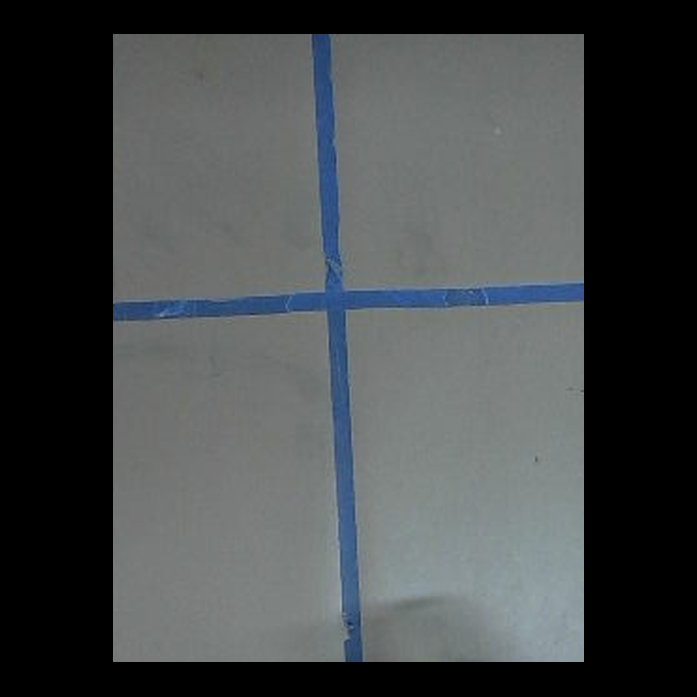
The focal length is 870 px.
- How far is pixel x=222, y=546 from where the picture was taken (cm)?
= 48.1
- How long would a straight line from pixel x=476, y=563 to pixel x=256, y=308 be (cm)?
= 19.0
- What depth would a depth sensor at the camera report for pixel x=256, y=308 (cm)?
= 48.9
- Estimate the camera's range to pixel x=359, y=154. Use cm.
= 49.6
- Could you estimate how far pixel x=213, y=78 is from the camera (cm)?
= 49.5
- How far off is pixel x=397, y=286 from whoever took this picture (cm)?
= 49.3
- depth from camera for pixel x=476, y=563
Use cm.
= 48.6
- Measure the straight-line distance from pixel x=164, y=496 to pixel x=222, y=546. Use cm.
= 4.3
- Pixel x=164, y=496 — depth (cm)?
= 48.2
